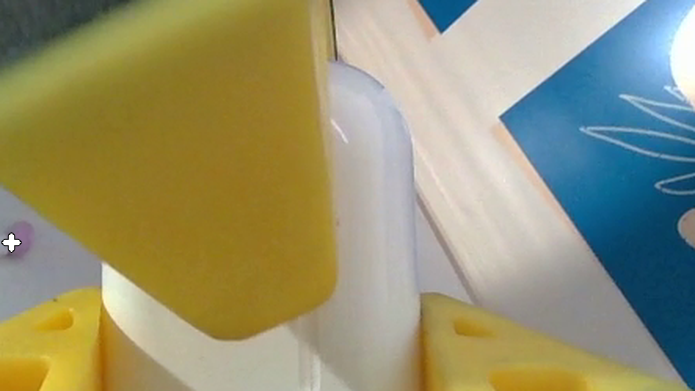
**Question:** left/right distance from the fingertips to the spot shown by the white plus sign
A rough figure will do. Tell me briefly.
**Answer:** Looks like 15 centimeters left.

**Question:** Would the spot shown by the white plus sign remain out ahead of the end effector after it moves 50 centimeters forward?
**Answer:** No.

